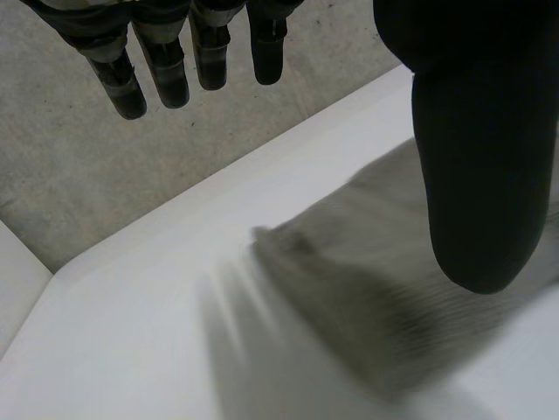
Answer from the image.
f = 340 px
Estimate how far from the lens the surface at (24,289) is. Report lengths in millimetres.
510
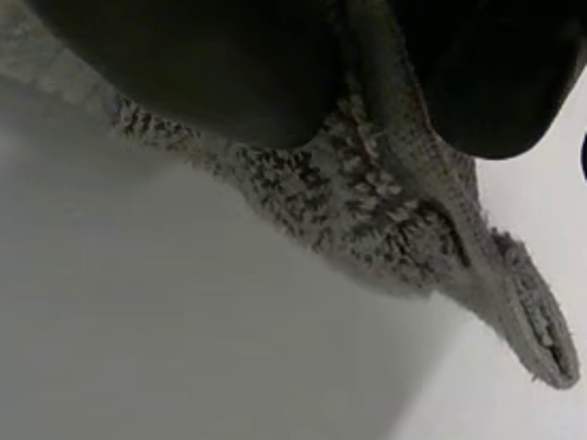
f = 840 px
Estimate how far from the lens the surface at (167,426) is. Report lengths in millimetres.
158
